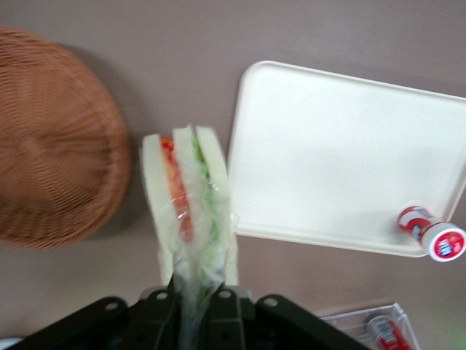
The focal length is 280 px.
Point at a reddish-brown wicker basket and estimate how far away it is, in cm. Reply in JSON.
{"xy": [54, 142], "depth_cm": 40.6}
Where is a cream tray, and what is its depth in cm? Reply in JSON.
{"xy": [342, 156], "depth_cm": 43.6}
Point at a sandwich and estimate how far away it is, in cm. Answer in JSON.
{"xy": [188, 200], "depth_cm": 15.0}
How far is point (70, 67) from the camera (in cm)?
34.1
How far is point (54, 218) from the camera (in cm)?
43.4
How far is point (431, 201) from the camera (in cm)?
46.4
